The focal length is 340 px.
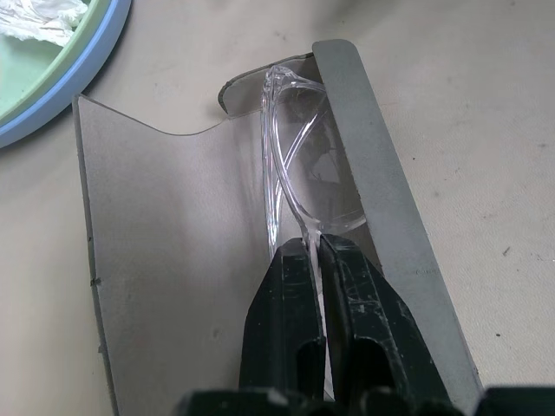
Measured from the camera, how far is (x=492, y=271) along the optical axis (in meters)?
0.129

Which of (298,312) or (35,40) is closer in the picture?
(298,312)

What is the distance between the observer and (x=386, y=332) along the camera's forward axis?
0.061 m

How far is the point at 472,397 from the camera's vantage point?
89 mm

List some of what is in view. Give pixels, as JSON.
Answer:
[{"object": "clear glasses", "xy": [299, 173]}]

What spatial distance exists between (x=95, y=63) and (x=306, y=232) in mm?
131

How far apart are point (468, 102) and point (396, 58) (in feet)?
0.119

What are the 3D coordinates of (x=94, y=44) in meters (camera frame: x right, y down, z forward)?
(-0.084, -0.075, 0.154)

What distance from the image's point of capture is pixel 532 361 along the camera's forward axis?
12.1 cm

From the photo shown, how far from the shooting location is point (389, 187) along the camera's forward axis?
0.110 meters

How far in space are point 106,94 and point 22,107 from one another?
4.1 centimetres

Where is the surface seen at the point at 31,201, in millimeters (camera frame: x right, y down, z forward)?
(-129, -4, 176)

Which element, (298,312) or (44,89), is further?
(44,89)

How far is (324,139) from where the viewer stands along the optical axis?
136mm

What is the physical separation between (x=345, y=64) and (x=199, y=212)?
0.277ft

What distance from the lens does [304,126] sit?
0.137 m

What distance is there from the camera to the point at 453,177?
0.138 m

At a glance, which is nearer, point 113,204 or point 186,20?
point 113,204
